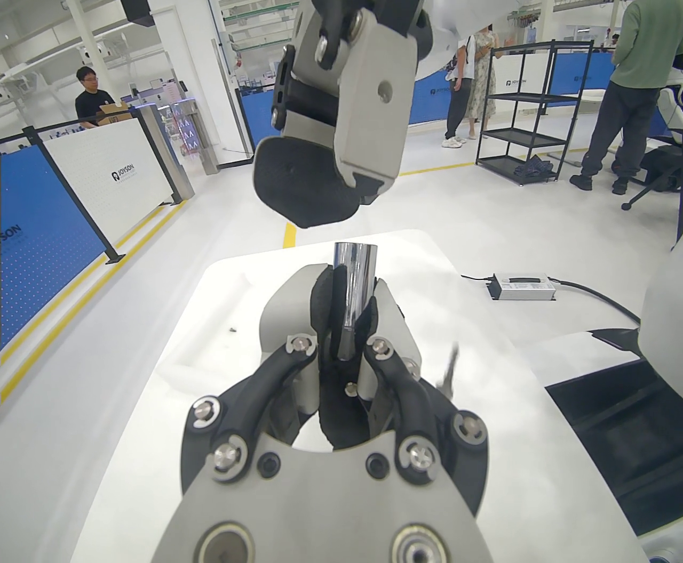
Depth-wise, the point at <218, 162> exceeds the chrome barrel @ <354, 288> by 4.624 m.
Depth-wise, the point at <303, 184> exceeds the point at <371, 114> by 0.023 m.
Depth-wise, the point at <106, 263> exceeds the point at <295, 409> by 2.229 m.
Between the point at <238, 419> and the point at <572, 163>, the one more in the foreground is the point at <238, 419>.
The segment joining the point at <371, 114> and the chrome barrel @ <354, 288> has a length of 0.063 m.
Straight-line distance, the point at <572, 163> to the point at <218, 162>: 5.221 m.
